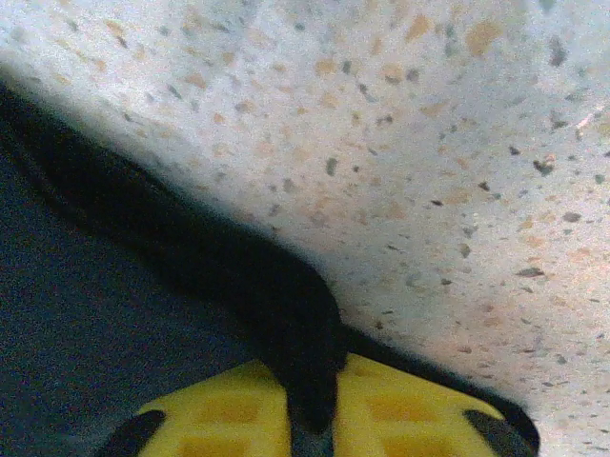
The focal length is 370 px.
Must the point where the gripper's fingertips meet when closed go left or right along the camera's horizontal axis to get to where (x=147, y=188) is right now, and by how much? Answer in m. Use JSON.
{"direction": "left", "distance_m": 0.034}

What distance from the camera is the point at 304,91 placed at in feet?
0.198

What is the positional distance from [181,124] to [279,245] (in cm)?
3.1

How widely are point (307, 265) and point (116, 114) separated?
0.160ft

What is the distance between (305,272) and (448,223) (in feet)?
0.104

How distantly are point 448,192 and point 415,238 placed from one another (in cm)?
1.1

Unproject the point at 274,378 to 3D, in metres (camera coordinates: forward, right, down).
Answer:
(0.076, -0.007, 0.030)

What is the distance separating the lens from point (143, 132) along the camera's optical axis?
0.072 meters

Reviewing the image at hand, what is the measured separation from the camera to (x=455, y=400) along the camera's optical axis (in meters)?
0.065

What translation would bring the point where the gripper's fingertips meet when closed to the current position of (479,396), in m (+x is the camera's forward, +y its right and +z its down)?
(0.004, 0.044, 0.009)

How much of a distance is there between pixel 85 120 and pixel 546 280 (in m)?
0.096

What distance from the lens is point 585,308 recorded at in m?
0.073

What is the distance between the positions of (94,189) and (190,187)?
2.1 cm

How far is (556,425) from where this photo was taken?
3.79 inches

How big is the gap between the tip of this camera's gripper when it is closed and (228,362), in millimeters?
21

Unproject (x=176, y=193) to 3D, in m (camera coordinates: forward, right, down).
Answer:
(0.079, -0.028, -0.008)

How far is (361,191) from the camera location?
6.9 cm

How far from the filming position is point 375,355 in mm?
97

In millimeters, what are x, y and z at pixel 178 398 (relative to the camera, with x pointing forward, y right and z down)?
(67, -23, 30)

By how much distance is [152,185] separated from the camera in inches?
3.05

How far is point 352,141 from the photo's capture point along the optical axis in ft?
0.209
